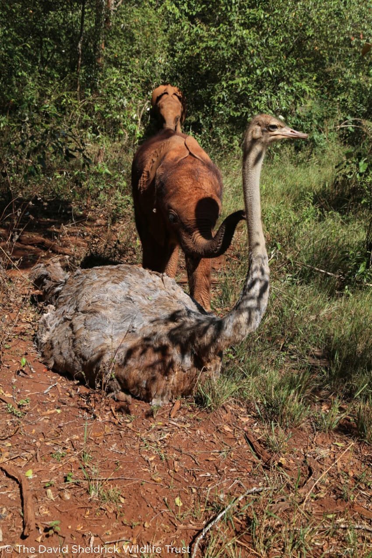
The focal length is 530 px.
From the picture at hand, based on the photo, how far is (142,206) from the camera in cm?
612

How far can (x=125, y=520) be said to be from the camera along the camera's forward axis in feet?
10.0

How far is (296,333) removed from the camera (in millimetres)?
4969

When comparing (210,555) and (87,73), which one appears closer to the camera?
(210,555)

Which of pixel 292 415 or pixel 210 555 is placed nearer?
pixel 210 555

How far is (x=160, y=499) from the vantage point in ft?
10.6

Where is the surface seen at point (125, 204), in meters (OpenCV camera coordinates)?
(-0.92, -1.15, 8.21)

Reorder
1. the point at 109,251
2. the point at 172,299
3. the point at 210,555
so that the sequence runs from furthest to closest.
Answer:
the point at 109,251
the point at 172,299
the point at 210,555

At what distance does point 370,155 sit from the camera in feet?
22.4

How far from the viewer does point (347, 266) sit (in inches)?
237

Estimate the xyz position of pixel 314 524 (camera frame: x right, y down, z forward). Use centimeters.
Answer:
(75, 142, 310)

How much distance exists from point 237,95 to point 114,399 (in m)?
7.80

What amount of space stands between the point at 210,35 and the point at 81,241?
5.36 metres

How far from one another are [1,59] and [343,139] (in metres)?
6.87

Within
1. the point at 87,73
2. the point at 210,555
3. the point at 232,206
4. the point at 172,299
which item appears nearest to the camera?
the point at 210,555

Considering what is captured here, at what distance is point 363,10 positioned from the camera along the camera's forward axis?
1152 centimetres

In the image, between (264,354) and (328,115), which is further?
(328,115)

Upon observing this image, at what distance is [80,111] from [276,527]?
7.77 m

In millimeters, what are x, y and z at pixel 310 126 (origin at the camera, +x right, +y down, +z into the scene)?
(2543, -3105, 10891)

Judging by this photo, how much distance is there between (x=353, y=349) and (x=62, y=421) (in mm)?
2521

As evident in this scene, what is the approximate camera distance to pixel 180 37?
1094cm

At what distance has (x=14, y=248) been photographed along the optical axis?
21.3 feet

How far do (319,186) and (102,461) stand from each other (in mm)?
6405
